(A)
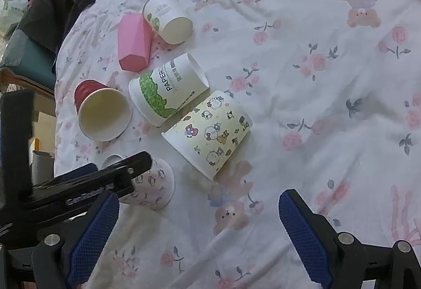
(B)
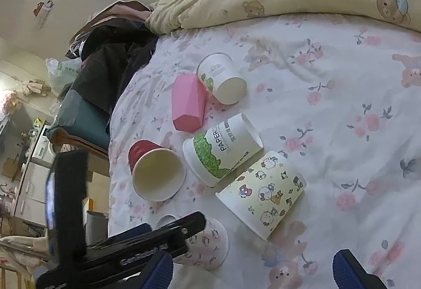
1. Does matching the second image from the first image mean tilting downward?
no
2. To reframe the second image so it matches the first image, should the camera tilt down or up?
down
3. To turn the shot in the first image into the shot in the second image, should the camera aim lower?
no
